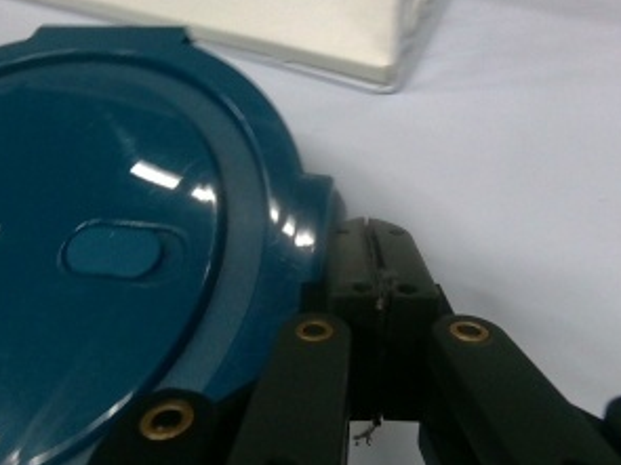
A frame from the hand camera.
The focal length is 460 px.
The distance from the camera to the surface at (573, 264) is 16 centimetres.
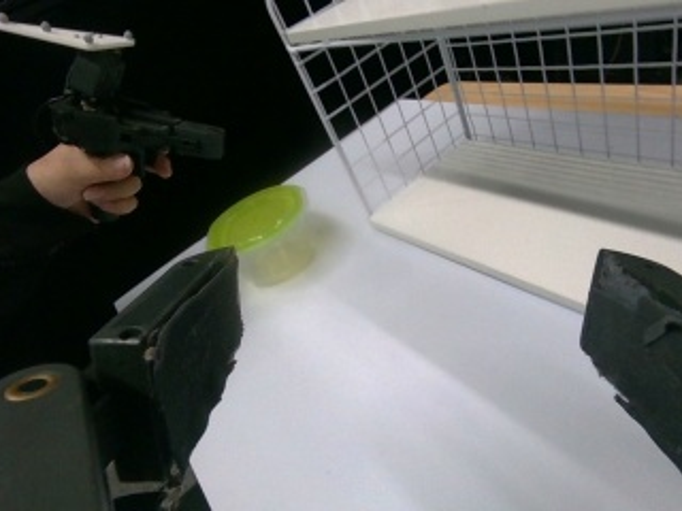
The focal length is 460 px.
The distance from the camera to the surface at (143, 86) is 107 centimetres.
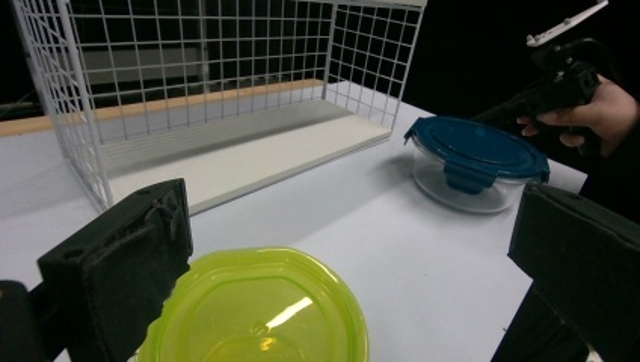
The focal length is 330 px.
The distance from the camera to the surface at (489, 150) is 38 centimetres.
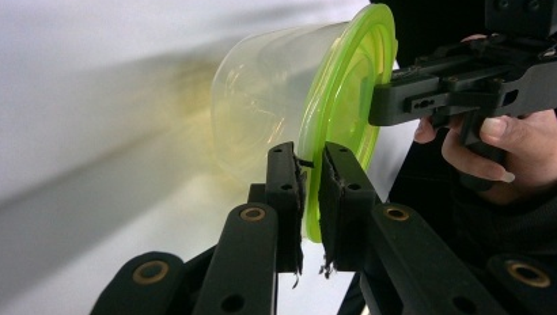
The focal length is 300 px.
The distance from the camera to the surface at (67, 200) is 11 centimetres.
